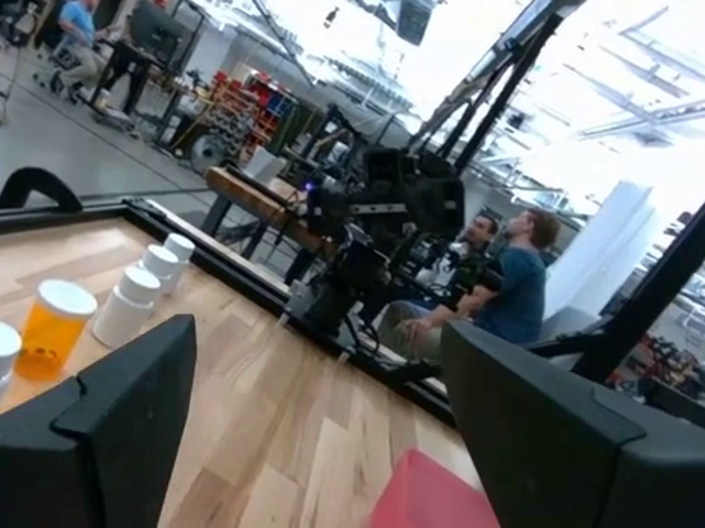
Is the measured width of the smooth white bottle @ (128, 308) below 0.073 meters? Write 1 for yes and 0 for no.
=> 1
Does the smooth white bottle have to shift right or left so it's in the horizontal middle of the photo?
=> right
